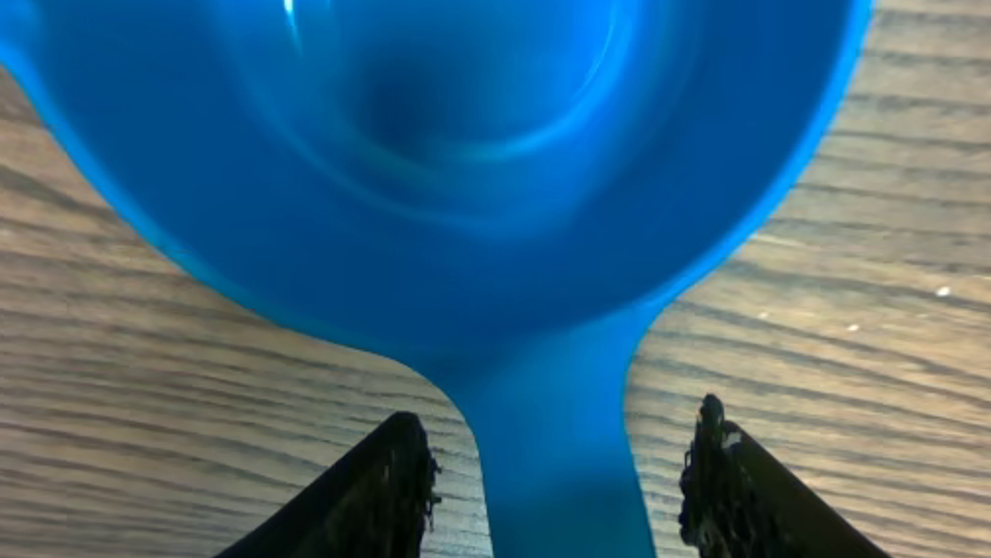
Query: If the end effector wanted to touch the blue bowl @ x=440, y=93, how should it shift along each of its own axes (mm)? No need to be exact. Count right and up and forward as positive.
Result: -21, 45, 33
